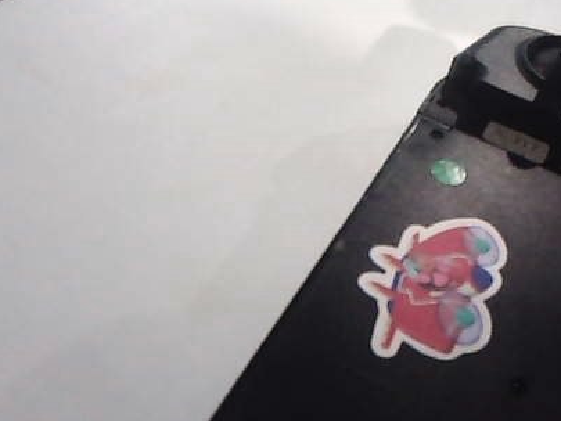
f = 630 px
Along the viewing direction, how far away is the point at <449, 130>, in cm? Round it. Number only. 19
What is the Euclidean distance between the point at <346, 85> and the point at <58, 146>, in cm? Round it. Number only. 11
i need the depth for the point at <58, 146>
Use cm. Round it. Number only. 20
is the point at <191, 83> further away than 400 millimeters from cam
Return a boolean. false
